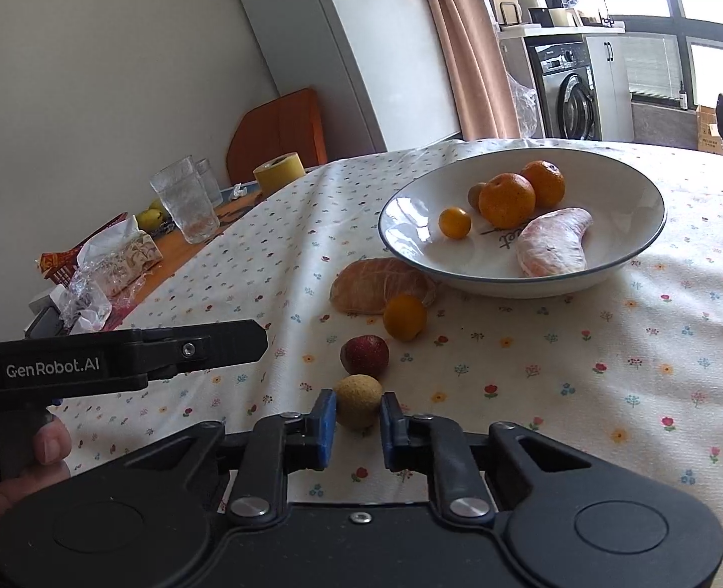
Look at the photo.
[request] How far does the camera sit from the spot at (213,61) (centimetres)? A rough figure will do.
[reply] About 109 centimetres.
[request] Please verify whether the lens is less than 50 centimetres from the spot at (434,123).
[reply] No.
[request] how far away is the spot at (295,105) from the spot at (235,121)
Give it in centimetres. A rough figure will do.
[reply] About 28 centimetres.
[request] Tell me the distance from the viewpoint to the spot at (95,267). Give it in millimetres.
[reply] About 440 millimetres.
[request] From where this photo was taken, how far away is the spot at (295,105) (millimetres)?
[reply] About 1092 millimetres.
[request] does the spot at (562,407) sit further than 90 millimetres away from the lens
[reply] Yes.
